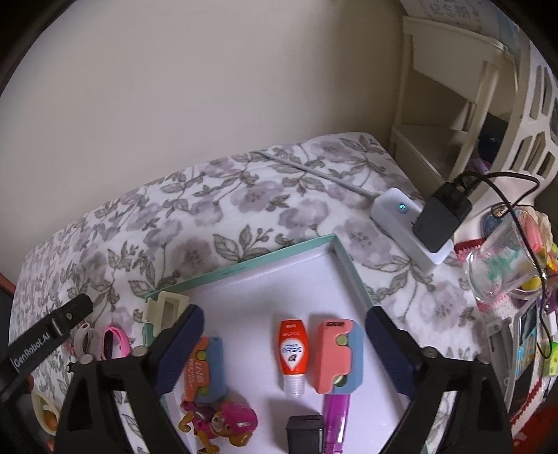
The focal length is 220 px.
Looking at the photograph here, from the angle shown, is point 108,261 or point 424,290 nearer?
point 424,290

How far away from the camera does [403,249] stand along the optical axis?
23.6 cm

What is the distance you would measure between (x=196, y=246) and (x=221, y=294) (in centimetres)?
8.3

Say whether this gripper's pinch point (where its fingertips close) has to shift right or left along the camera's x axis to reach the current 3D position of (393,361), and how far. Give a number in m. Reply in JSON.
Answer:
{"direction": "right", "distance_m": 0.042}

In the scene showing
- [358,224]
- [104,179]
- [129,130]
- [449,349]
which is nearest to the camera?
[449,349]

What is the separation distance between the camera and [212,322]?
0.704ft

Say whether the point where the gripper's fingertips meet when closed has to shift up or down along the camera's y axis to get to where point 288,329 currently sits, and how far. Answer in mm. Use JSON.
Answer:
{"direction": "down", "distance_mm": 39}

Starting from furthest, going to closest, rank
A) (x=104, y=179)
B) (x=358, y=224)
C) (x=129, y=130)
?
1. (x=104, y=179)
2. (x=129, y=130)
3. (x=358, y=224)

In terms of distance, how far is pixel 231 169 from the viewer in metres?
0.35

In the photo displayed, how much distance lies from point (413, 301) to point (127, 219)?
466 millimetres

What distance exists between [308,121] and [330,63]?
0.425ft

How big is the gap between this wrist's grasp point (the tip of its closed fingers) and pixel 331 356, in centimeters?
7.7

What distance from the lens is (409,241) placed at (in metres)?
0.22

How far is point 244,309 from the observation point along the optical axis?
0.720ft

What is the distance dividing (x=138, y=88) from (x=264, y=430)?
20.06 inches

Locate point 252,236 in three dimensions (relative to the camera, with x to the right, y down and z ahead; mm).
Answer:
(-39, -12, 271)

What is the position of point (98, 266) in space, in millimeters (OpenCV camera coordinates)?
(-328, 36, 275)

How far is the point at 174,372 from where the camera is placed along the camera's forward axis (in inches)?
2.85

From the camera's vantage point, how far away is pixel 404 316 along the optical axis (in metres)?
0.20

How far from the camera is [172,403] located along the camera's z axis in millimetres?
161

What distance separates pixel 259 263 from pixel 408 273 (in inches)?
6.81

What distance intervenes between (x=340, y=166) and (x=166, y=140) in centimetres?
32.2

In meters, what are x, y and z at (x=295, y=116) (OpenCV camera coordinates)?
(0.024, -0.246, 0.355)

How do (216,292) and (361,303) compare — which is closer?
(361,303)

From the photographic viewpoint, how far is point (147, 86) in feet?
0.77

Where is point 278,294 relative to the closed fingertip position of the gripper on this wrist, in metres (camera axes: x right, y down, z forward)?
(-0.006, 0.015, 0.096)

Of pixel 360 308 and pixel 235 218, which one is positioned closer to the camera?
pixel 360 308
